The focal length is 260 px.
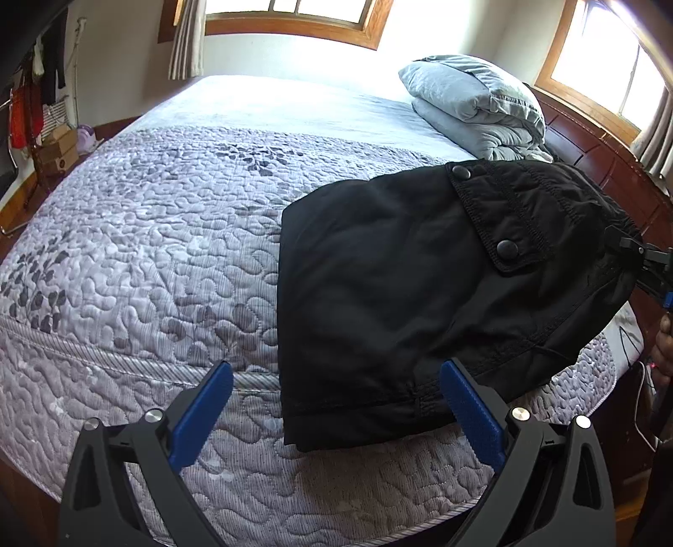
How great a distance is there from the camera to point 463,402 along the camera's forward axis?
89 mm

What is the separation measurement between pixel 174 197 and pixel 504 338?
38.5cm

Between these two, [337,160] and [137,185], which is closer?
[137,185]

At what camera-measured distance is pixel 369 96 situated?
1.073 meters

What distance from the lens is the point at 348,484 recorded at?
0.138 meters

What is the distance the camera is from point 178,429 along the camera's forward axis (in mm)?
63

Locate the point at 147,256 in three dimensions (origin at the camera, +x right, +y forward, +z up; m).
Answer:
(-0.192, 0.211, 0.030)

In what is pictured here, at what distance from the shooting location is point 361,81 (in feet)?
4.598

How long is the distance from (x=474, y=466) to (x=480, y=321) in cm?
12.8

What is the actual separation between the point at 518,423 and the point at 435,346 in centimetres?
8.3

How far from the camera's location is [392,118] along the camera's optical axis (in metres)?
0.846

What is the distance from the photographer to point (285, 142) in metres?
0.449

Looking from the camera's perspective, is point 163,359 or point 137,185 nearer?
point 163,359

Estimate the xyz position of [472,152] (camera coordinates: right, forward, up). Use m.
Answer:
(0.533, 0.809, 0.521)

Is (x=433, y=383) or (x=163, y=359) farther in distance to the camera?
(x=163, y=359)

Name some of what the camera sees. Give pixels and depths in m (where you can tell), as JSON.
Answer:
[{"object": "quilted bedspread", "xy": [139, 235], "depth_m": 0.225}, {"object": "pants", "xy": [400, 294], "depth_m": 0.159}, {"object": "folded grey duvet", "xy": [475, 105], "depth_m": 0.687}, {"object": "wooden headboard", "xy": [589, 142]}]

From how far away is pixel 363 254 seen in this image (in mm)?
172

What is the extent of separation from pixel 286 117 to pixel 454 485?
0.790 metres
